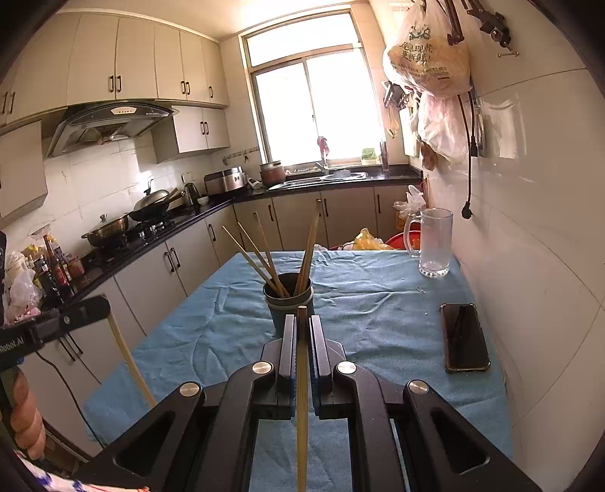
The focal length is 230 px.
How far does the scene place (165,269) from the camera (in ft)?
3.841

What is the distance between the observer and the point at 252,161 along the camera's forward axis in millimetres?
2143

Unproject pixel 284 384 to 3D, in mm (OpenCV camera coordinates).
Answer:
(-5, 42, 71)

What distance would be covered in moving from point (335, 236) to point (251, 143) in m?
1.290

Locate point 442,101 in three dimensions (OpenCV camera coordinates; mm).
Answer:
(455, -503, 493)

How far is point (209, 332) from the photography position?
0.454 meters

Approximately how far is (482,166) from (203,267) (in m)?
1.580

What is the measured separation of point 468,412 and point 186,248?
149.6 cm

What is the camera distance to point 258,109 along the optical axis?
1.958 m

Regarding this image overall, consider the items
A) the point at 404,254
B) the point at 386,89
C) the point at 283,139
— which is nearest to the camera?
the point at 404,254

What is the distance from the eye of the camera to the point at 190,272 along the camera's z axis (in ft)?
4.483

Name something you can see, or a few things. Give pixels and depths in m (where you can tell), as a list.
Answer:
- dark cup [289, 299]: 0.355 m
- chopstick [301, 397]
- black phone [463, 337]: 0.305 m
- glass mug [435, 242]

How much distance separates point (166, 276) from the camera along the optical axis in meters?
1.180

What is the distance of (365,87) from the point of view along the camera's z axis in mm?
1592

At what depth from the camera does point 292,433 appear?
24.2 cm

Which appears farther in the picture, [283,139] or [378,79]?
[283,139]

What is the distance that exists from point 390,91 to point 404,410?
165.5 centimetres

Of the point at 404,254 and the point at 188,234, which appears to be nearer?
the point at 404,254
